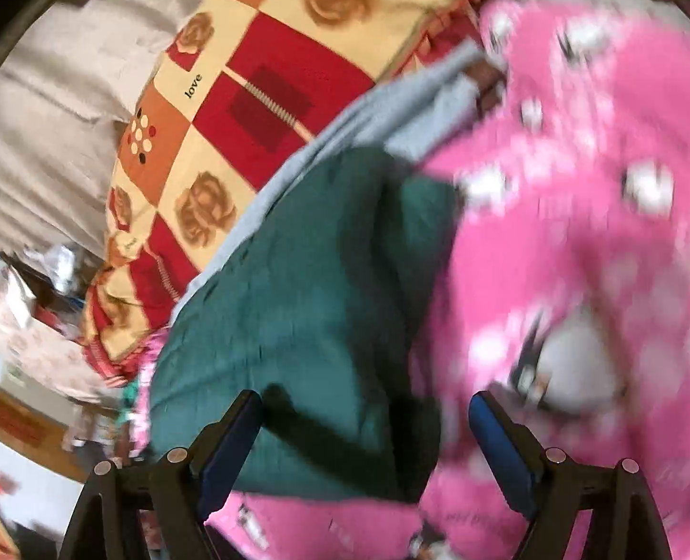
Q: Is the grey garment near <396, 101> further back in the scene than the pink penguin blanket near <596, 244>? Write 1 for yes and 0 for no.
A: 1
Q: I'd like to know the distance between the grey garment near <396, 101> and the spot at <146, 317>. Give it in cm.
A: Roughly 79.8 centimetres.
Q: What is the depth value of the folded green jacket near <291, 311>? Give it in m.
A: Roughly 0.133 metres.
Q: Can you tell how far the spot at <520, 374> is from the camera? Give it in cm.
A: Roughly 10.2 centimetres.
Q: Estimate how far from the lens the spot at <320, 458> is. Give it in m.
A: Roughly 0.100 metres.
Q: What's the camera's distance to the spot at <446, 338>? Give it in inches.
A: Roughly 5.6 inches.
